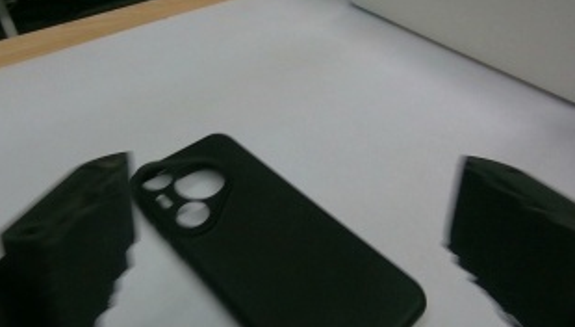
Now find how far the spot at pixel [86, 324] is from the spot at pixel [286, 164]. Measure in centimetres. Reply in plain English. Straight line: 20.1 centimeters.
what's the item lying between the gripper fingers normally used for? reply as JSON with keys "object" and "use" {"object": "phone case", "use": "protecting a phone from scratches and drops"}
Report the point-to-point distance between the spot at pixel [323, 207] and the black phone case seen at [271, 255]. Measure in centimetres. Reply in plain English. They're about 5.2 centimeters apart.
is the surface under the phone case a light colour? Yes, it's whitish.
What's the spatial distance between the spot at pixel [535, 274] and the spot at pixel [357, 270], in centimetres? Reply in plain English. I'd say 13.1 centimeters.
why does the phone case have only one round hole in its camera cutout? It actually has more than one round hole there.
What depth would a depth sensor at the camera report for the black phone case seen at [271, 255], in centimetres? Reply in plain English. The black phone case seen at [271, 255] sits about 20.4 centimeters away.
